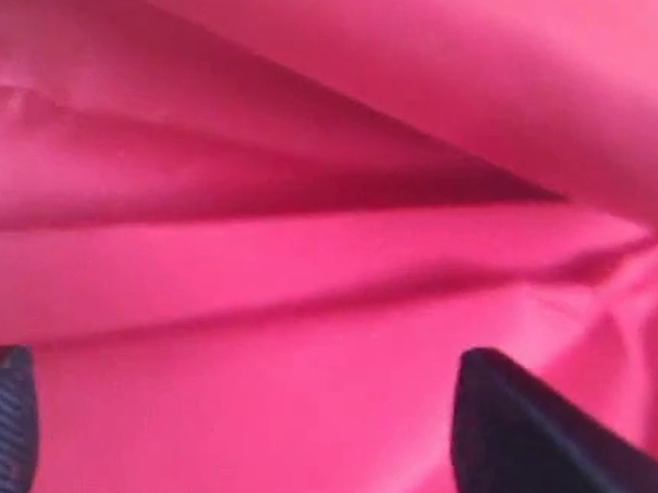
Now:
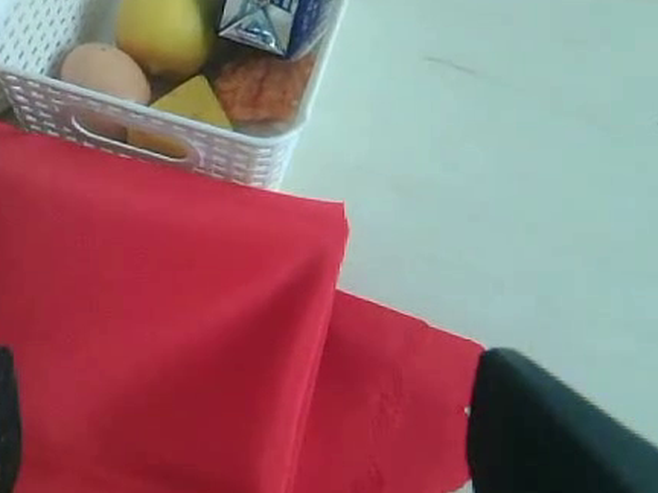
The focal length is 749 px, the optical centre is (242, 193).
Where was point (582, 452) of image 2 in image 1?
on the gripper
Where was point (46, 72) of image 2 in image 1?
out of view
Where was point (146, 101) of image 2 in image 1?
out of view
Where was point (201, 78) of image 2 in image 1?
out of view
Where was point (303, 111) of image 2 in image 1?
out of view
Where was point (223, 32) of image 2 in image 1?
out of view
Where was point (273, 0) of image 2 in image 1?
out of view
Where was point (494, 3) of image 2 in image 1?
out of view
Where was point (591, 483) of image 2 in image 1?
on the gripper
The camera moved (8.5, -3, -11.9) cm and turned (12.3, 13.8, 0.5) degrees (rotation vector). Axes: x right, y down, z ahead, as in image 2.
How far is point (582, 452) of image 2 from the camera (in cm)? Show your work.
In image 1: it moves with the camera, so can't triangulate
Depth ≈ 8.5 cm
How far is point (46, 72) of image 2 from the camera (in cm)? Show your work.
In image 1: out of view, so can't triangulate
Depth ≈ 38.5 cm
